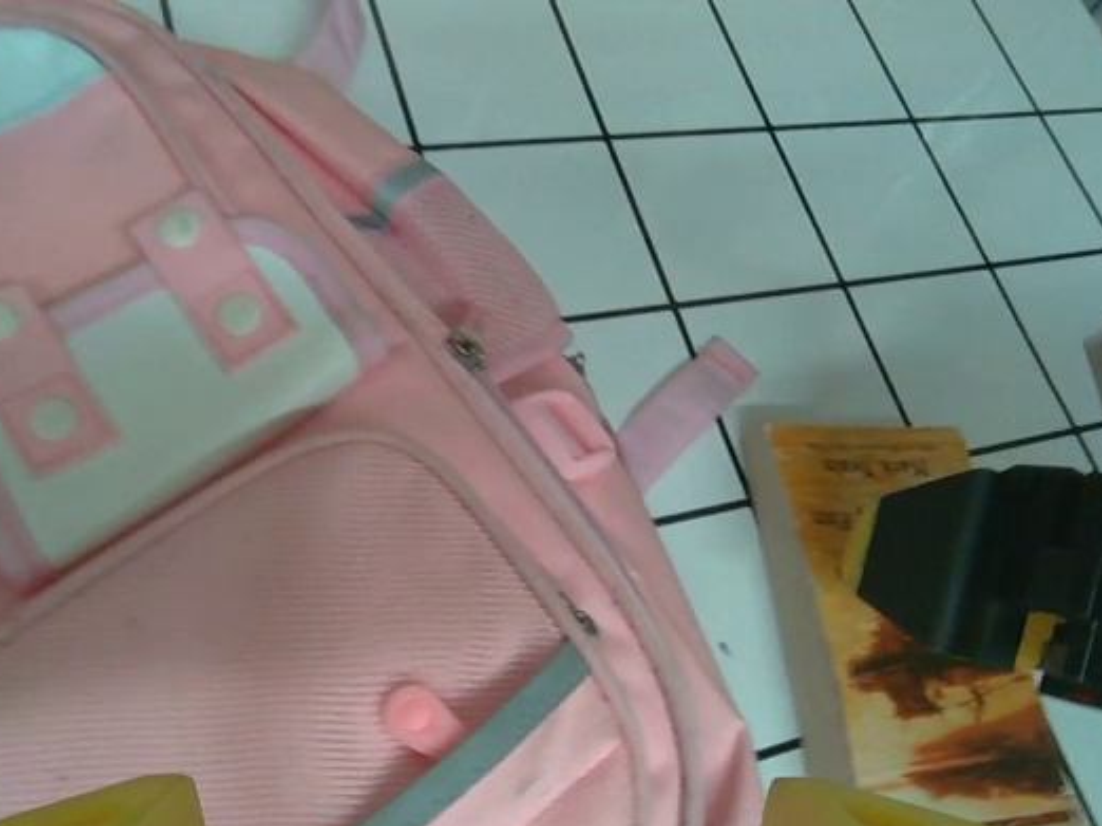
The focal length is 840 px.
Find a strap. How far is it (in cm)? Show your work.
Position in the image: (697, 391)
Edges: (655, 386), (702, 432)
Apparent span = √((702 - 655)² + (432 - 386)²) = 66 px
Physical span ≈ 2.9 cm
Distance from the camera = focal length · physical span / apparent span = 840 · 2.9 / 66 = 36.9 cm
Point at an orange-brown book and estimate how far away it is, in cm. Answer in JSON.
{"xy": [908, 723], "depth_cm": 32.0}
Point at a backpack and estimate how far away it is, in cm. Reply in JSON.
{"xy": [214, 470], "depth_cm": 22.6}
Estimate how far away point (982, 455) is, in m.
0.404
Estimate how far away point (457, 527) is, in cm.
22.5
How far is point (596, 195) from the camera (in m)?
0.404
